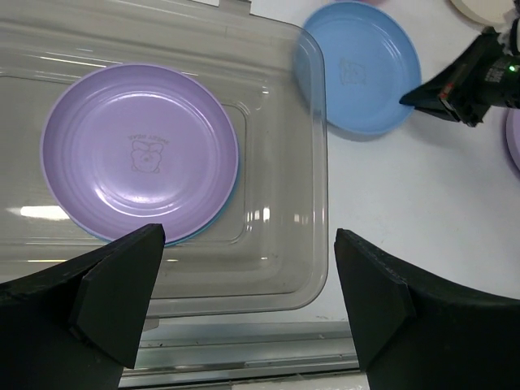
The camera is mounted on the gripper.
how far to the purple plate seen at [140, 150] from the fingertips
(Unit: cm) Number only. 23.9
